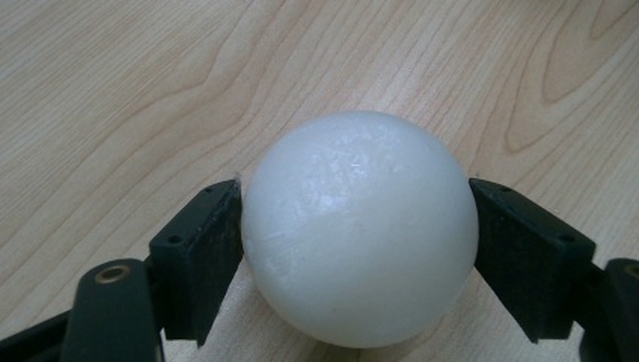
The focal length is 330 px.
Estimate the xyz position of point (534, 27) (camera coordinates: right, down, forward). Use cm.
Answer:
(9.3, -6.6, 14.0)

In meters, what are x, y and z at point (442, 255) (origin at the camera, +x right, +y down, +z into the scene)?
(0.027, 0.016, 0.072)

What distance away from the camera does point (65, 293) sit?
0.12 m

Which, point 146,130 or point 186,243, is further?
point 146,130

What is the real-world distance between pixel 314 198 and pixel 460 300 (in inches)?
2.84

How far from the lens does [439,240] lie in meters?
0.07

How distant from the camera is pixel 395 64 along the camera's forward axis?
0.14 meters

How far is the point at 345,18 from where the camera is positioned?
14.5 cm

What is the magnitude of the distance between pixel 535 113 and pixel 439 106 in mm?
38

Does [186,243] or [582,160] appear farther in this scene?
[582,160]

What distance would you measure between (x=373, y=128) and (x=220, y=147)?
72mm

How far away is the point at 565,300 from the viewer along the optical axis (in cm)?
6.7

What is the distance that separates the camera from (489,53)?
0.451 feet

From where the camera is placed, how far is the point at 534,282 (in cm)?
7.1

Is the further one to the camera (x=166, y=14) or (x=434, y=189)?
(x=166, y=14)

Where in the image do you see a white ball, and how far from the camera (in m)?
[360, 230], 0.069 m

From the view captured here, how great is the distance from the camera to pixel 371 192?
2.80 inches

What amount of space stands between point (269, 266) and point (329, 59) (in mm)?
98
